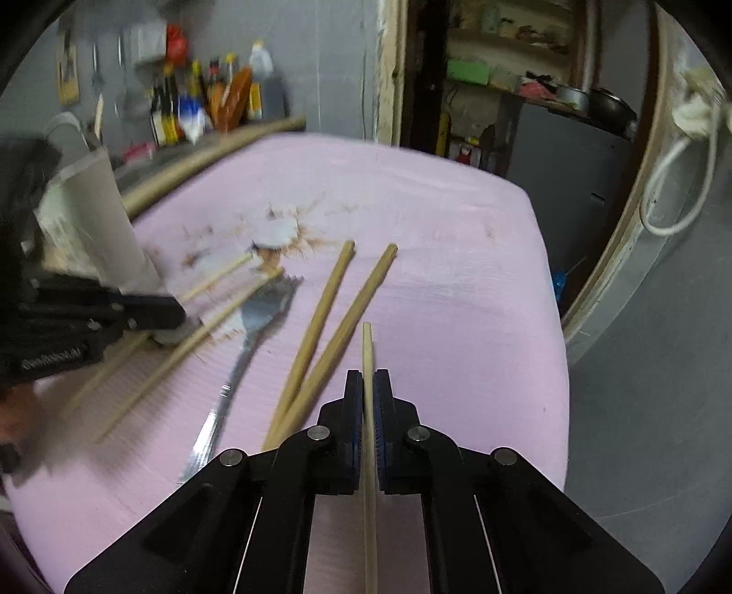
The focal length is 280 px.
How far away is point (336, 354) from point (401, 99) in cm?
70.4

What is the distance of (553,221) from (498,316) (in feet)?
3.409

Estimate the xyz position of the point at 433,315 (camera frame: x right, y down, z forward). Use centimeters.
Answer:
(4.4, 0.6, 17.2)

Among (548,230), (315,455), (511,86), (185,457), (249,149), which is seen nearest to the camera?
(315,455)

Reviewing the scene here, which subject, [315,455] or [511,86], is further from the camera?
[511,86]

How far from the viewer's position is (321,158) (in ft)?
1.166

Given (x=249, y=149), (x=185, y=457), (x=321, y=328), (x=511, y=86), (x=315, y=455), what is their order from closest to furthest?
(x=315, y=455) → (x=185, y=457) → (x=321, y=328) → (x=249, y=149) → (x=511, y=86)

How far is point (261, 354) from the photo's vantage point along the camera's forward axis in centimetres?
15.8

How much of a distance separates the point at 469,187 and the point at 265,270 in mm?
265

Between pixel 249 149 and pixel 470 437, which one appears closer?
pixel 470 437

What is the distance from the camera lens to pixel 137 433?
114 mm

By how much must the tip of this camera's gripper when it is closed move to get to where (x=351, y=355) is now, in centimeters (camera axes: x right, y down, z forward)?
(-0.7, -0.9, 2.6)

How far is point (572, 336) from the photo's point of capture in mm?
776

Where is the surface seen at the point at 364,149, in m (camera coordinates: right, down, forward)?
(0.002, -0.236, 0.380)

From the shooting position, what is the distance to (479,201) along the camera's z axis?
29.0cm

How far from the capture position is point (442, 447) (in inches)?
2.69

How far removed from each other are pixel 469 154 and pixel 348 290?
5.154 feet

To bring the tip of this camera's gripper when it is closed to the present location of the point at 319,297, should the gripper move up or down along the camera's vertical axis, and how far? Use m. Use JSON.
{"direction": "up", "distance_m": 0.042}

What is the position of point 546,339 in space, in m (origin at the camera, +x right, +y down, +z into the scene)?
(0.121, 0.022, 0.155)

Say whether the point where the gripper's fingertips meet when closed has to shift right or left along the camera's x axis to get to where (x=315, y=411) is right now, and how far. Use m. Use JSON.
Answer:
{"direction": "left", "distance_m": 0.025}

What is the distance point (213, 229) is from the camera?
24.9 cm

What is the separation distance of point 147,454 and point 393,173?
369mm

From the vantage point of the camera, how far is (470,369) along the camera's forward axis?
0.145 metres

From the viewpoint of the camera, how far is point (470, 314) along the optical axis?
171 mm

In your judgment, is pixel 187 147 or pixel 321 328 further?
pixel 187 147

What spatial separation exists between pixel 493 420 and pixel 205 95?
1014mm

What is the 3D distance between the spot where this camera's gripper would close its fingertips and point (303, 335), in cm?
5.6
